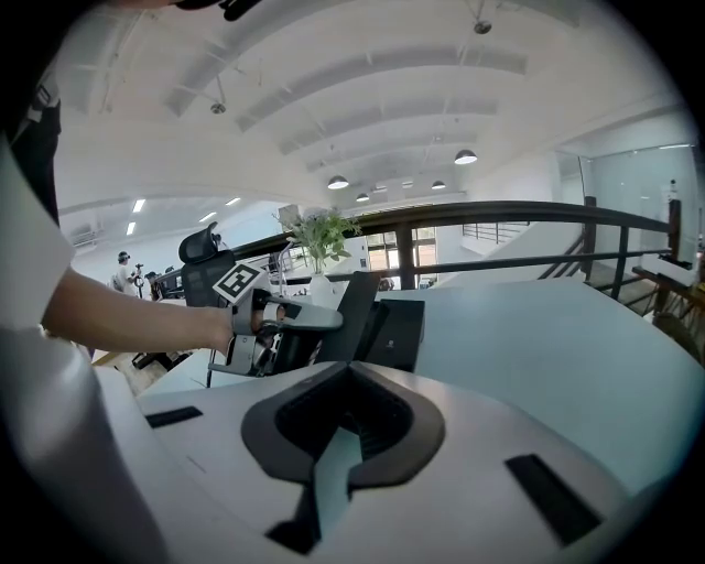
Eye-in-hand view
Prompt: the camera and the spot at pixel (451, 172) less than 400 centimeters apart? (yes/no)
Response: No

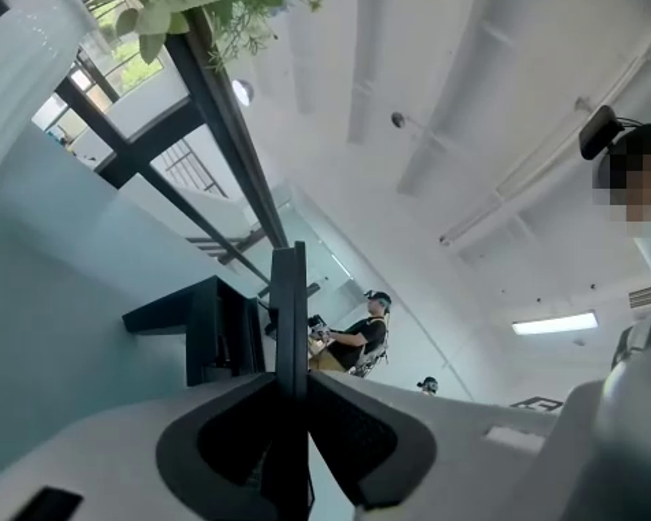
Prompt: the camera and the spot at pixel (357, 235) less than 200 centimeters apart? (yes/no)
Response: No

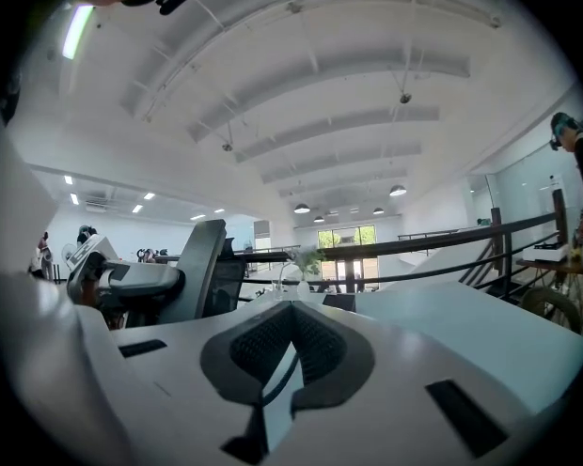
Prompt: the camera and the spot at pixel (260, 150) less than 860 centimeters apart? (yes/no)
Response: Yes

